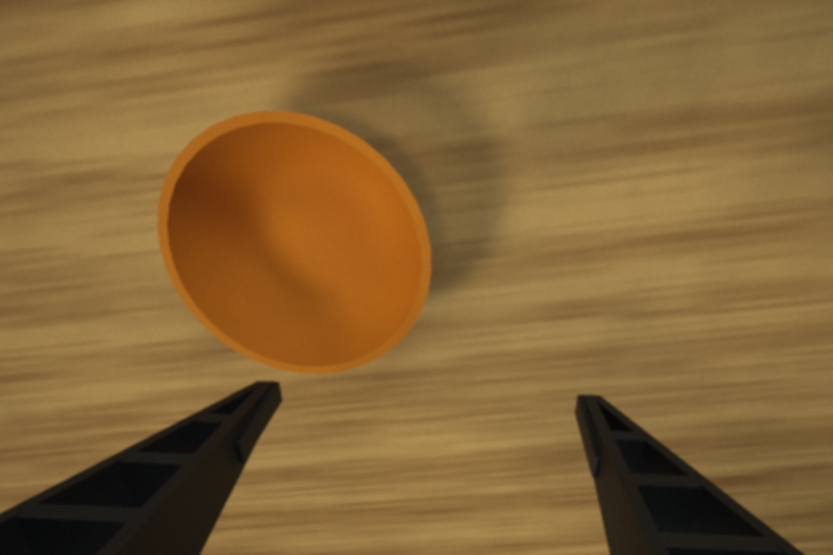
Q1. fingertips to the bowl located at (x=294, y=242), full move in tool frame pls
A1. 5.4 centimetres to the left, 1.5 centimetres up, 7.0 centimetres forward

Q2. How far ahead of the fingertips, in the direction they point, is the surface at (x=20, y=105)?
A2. 7.5 centimetres

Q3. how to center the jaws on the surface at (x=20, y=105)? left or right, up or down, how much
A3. 14.0 centimetres to the left, 5.9 centimetres up

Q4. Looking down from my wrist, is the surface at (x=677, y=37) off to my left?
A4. nope

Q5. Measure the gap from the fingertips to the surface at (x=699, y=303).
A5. 11.9 centimetres

